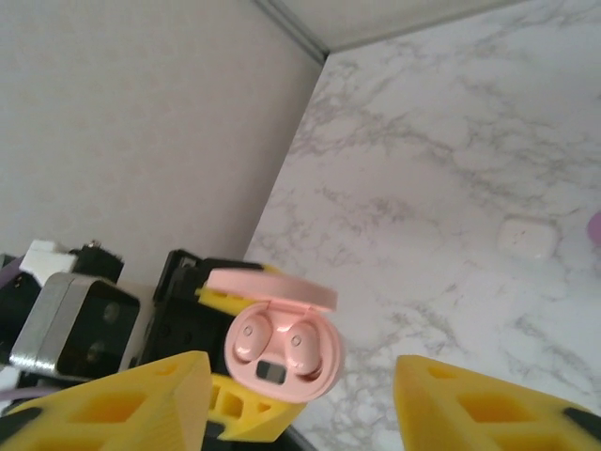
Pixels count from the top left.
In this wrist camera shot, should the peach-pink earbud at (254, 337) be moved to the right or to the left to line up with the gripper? right
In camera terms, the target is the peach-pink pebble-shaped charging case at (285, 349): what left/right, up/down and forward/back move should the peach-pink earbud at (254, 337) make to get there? right by 1.4 centimeters, down by 0.4 centimeters, back by 0.4 centimeters
